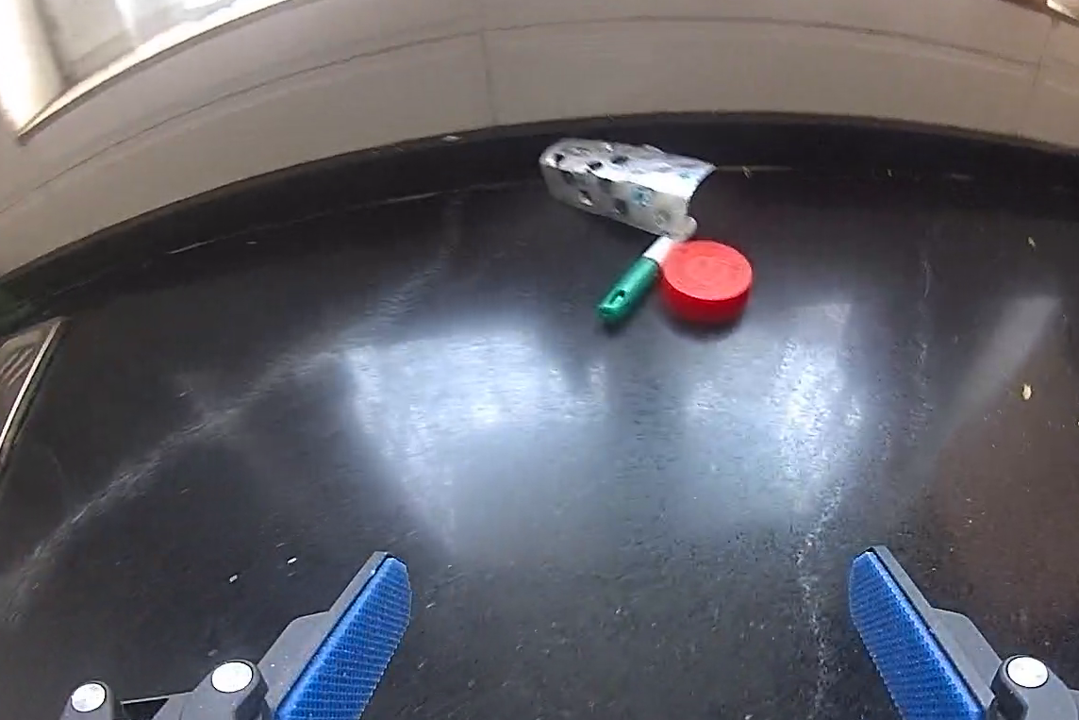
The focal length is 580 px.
Q1. Estimate depth: the red bottle cap. Give it in millimeters.
A1. 306 millimeters

Q2. Is the red bottle cap's width bigger than 22 millimeters? Answer yes or no.
A2. Yes

